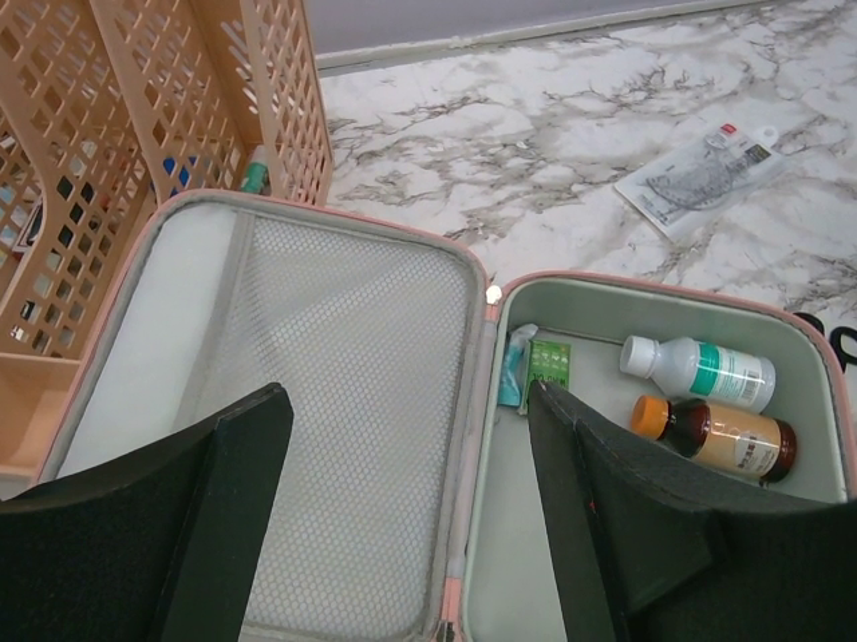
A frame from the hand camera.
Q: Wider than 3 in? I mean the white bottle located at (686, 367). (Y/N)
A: N
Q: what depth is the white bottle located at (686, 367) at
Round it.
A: around 0.37 m
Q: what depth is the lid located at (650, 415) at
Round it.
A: around 0.36 m
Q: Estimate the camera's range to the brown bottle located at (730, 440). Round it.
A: around 0.35 m
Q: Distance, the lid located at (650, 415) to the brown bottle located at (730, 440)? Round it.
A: around 0.05 m
